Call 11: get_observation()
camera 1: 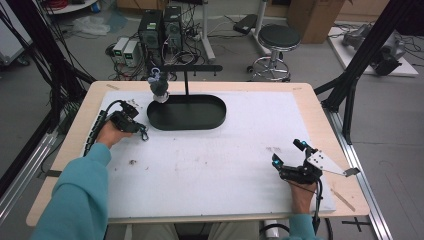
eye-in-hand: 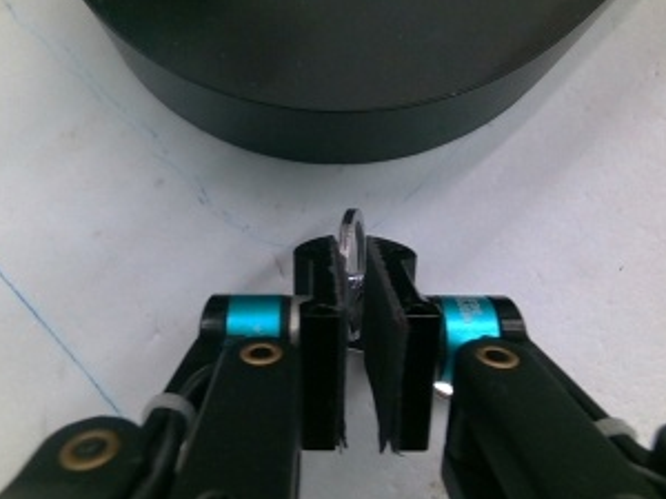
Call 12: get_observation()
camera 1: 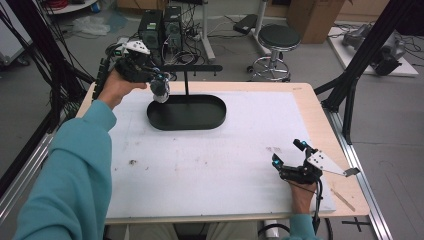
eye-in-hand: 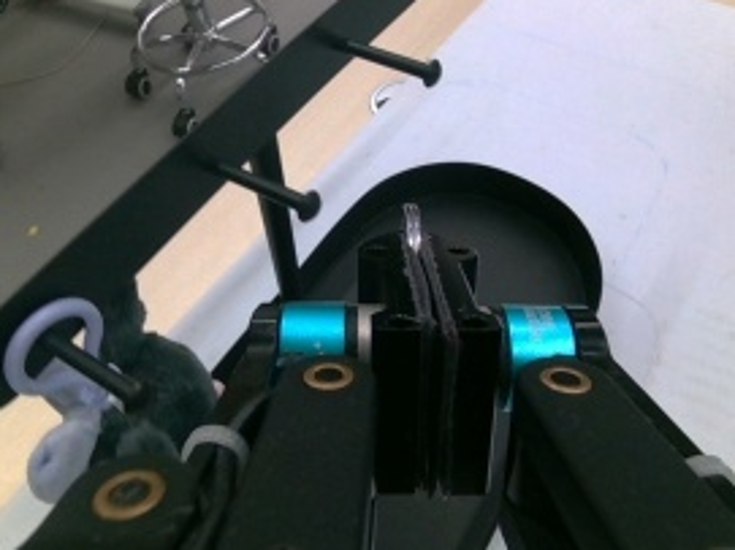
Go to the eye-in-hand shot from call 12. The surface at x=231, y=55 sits 147.9 centimetres from the camera.
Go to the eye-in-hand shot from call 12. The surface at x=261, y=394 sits 7.9 centimetres from the camera.
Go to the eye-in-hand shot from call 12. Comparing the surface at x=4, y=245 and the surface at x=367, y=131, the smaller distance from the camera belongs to the surface at x=367, y=131.
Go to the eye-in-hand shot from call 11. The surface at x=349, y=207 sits 13.1 centimetres from the camera.
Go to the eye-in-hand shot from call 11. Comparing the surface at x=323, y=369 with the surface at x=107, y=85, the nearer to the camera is the surface at x=323, y=369.
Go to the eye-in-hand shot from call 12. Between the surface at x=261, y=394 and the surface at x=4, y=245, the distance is 136.0 centimetres.
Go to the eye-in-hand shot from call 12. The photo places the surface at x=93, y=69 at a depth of 151.2 centimetres.
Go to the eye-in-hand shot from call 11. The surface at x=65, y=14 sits 14.2 centimetres from the camera.
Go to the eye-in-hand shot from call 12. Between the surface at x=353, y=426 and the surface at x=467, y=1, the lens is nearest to the surface at x=353, y=426.
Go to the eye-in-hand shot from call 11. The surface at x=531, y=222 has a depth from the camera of 13.1 centimetres.
